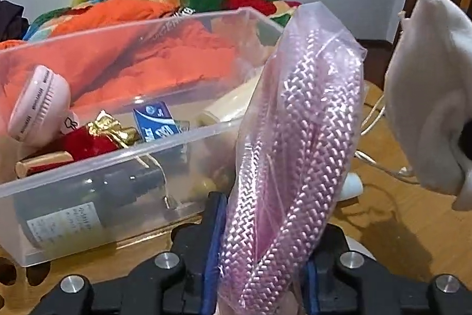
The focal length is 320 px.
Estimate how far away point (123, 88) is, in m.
0.279
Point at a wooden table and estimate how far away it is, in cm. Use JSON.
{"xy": [442, 251], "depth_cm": 20.3}
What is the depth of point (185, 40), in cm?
28.9
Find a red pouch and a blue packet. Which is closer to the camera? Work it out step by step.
Red pouch: at (91, 143), depth ≈ 20.4 cm
Blue packet: at (158, 122), depth ≈ 22.5 cm
Depths: 20.4 < 22.5
Answer: red pouch
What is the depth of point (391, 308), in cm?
5.8
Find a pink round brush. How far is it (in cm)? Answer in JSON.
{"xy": [36, 106], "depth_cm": 18.2}
